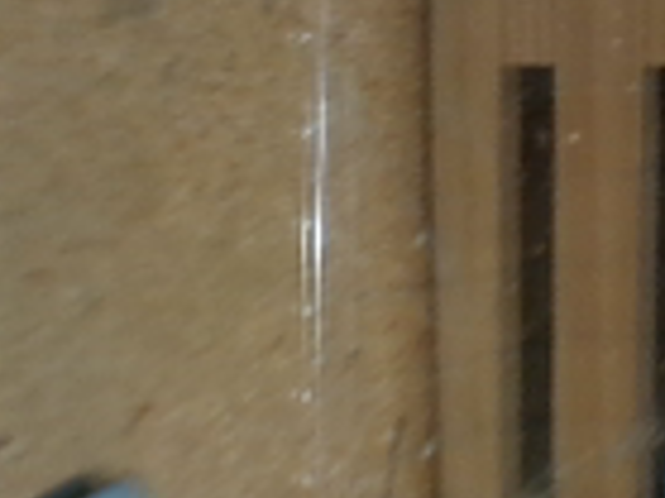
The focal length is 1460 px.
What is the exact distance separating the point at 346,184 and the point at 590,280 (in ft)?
0.151

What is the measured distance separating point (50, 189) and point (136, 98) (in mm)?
20

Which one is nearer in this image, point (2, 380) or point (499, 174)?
point (2, 380)

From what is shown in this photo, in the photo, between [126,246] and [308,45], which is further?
[308,45]

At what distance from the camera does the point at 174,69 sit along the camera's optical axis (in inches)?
8.01

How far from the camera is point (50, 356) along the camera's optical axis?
188 millimetres

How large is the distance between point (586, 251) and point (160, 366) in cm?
8.3

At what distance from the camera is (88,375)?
0.194 meters

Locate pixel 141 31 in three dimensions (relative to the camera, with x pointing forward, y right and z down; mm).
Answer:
(197, -26, -29)

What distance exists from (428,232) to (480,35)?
0.120 feet

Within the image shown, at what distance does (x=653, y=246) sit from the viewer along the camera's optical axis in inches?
9.65

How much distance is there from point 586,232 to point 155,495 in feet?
0.294

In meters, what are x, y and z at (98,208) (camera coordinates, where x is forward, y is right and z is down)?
(0.193, -0.031, -0.005)

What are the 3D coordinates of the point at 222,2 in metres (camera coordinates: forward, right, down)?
(0.211, -0.016, -0.035)

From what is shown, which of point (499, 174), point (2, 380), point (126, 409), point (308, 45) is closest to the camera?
point (2, 380)

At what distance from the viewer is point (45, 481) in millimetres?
189

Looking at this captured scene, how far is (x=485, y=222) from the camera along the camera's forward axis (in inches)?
10.28

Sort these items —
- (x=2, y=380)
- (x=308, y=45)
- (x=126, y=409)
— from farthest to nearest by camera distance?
(x=308, y=45) → (x=126, y=409) → (x=2, y=380)

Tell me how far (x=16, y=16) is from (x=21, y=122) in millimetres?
13

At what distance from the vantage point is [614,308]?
252mm

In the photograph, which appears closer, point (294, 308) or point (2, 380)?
point (2, 380)

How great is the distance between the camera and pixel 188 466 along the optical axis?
0.704 ft

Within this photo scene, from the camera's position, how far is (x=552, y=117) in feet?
0.822
